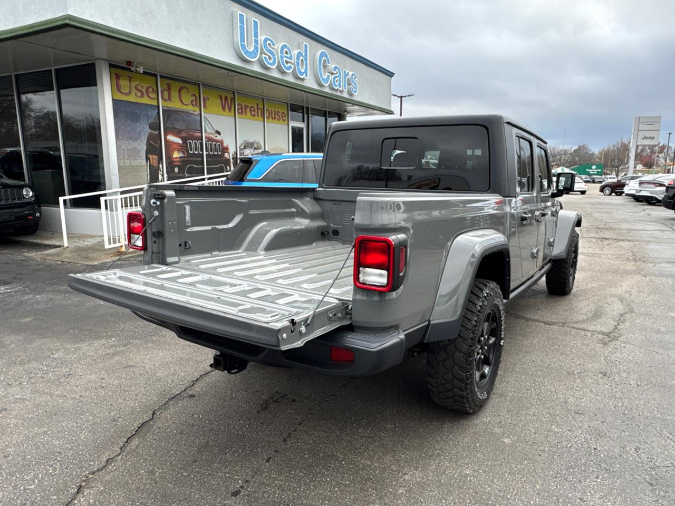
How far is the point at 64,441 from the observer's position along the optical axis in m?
2.81

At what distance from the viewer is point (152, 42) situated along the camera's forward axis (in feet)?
28.2

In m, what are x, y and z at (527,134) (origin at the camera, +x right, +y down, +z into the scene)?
(1.75, -1.09, 4.25)

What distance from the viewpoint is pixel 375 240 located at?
7.08 feet

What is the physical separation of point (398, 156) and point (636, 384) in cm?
261

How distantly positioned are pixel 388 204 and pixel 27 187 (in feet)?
32.4

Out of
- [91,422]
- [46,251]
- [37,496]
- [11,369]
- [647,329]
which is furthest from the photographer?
[46,251]

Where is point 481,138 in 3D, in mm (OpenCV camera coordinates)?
(1129, -898, 3615)

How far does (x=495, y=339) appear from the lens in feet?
11.0

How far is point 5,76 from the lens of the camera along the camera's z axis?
11219 millimetres

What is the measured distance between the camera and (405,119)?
3.93 metres

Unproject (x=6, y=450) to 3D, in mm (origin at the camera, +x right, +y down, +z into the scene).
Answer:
(-1936, 1159, 2701)

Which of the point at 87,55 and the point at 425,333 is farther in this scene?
the point at 87,55

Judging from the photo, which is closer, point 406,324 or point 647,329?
point 406,324

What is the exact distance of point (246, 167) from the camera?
327 inches

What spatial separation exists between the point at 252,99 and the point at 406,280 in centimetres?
1281

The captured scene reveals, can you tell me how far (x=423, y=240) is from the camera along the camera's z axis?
8.01 ft

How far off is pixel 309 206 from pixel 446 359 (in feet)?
7.05

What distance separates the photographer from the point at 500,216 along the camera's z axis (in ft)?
11.1

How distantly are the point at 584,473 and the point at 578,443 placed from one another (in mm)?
307

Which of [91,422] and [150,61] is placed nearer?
[91,422]

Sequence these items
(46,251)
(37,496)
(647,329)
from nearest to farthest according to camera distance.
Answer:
(37,496) → (647,329) → (46,251)

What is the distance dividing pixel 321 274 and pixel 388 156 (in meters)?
1.46
